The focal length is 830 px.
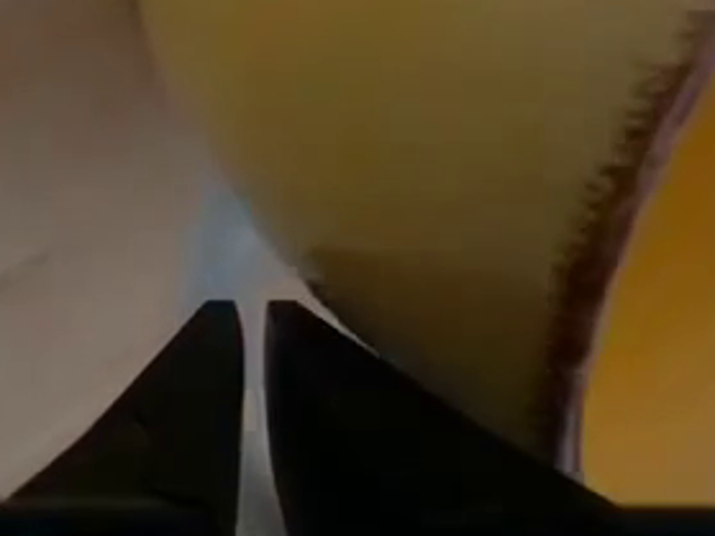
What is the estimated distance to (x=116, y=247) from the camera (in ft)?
0.509

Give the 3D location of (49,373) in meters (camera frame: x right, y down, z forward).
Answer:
(-0.062, 0.022, 0.162)

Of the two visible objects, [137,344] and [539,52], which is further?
[137,344]

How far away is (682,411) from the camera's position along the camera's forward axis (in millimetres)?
117

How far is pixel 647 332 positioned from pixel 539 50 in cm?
6.2

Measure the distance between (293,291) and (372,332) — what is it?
10.4cm

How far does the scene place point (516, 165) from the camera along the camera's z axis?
0.067 metres

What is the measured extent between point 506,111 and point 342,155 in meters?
0.017

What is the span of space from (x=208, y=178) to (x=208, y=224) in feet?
0.036

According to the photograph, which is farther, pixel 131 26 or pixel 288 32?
pixel 131 26

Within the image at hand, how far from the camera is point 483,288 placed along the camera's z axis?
0.071m

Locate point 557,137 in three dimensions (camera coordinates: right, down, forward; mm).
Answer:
(14, -10, 65)

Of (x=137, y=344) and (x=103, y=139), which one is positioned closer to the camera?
(x=103, y=139)

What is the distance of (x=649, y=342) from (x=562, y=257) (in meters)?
0.057

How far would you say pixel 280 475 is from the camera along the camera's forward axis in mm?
95

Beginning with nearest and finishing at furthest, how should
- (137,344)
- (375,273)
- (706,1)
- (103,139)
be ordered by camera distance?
(706,1), (375,273), (103,139), (137,344)

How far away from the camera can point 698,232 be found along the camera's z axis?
0.402ft

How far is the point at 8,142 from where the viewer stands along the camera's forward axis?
0.130 m

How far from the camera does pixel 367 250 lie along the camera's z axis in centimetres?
8.0

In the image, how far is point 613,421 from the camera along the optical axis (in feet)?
0.361

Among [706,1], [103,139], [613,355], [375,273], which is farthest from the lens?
[103,139]

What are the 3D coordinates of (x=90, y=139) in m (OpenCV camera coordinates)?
(-0.047, -0.022, 0.140)
